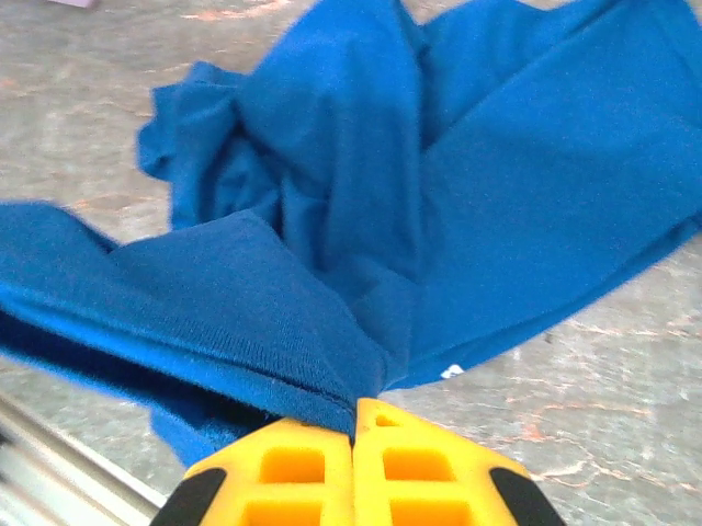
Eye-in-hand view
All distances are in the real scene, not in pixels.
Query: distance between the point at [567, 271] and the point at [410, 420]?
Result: roughly 22.3 cm
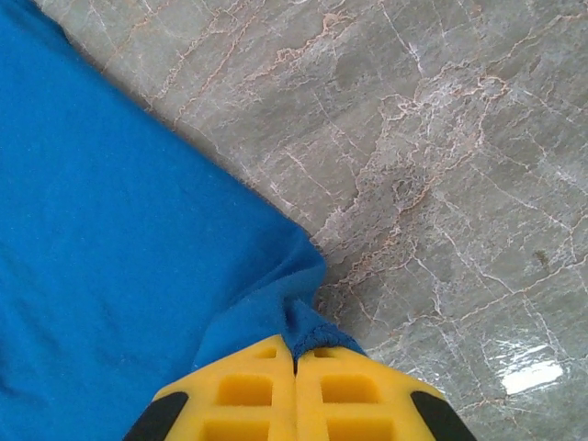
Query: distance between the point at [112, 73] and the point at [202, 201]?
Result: roughly 7.8 cm
